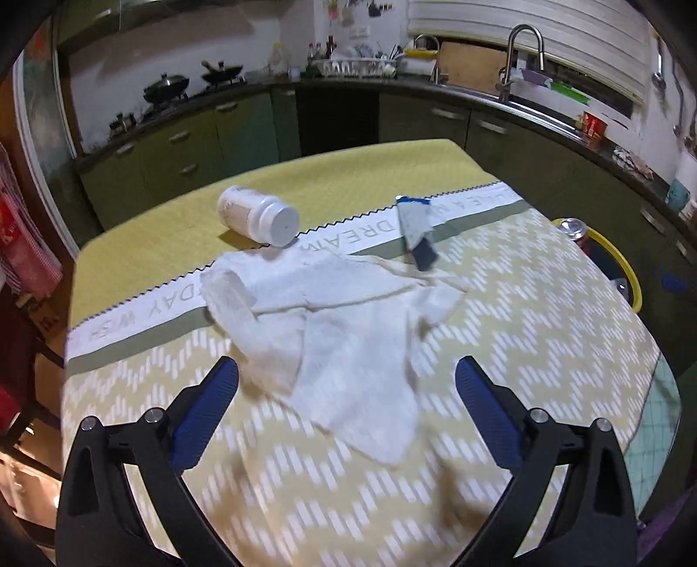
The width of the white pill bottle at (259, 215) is 4.4 cm.
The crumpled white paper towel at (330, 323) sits 18.9 cm from the camera.
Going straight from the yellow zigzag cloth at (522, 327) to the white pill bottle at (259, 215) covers 24.0 cm.
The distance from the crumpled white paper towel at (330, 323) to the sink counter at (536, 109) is 139.3 cm.
